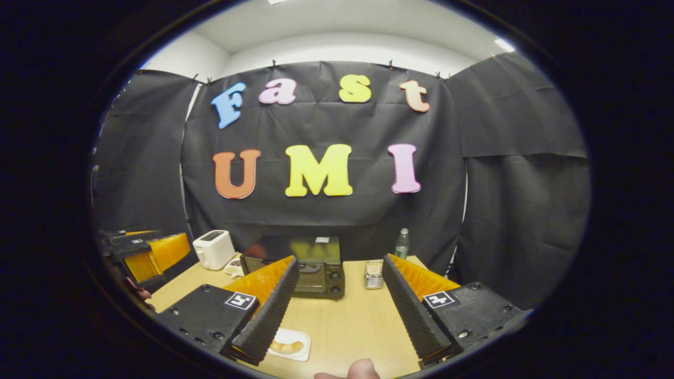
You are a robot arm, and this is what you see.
> does the metal holder near (374, 275) exceed 1 m in distance from the camera
(Y/N)
N
> Distance from the oven near (310, 277) to the metal holder near (374, 275)?
roughly 0.237 m
> What's the range from the camera to point (326, 176)?
roughly 0.868 m
> How far away from the viewer does the plastic bottle near (403, 243) sit?
roughly 0.657 m
